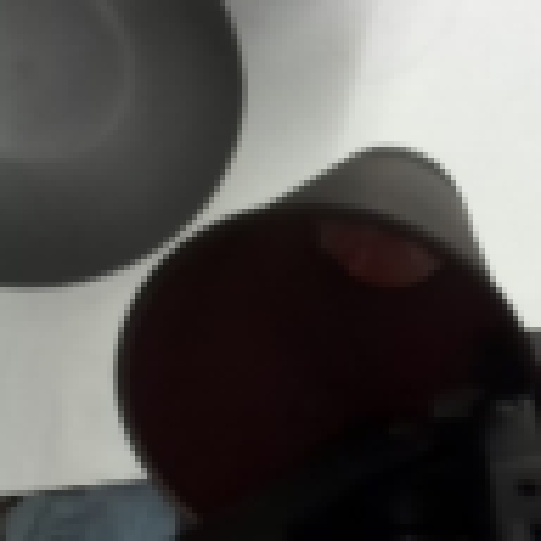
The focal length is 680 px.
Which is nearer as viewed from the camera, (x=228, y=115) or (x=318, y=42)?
(x=228, y=115)

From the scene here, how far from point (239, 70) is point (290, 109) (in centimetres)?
7.9

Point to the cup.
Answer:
[290, 340]

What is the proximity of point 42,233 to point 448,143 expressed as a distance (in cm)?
25.1

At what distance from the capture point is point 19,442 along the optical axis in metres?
0.431

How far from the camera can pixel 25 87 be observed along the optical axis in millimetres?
354

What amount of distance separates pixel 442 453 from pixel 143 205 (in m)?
0.267

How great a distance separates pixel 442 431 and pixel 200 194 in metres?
0.244

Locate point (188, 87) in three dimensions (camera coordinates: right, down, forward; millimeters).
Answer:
(-39, -91, 354)

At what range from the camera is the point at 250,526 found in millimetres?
94

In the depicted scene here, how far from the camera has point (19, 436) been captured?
1.409ft

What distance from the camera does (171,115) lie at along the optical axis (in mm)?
361

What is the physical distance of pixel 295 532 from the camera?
94 millimetres

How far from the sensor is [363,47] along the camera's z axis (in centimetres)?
39.8

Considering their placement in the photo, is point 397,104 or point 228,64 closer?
point 228,64

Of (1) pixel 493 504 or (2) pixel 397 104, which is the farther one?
(2) pixel 397 104

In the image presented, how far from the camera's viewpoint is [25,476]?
44.1 centimetres

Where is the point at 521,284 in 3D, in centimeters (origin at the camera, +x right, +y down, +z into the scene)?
(19.8, 1.1, 51.5)
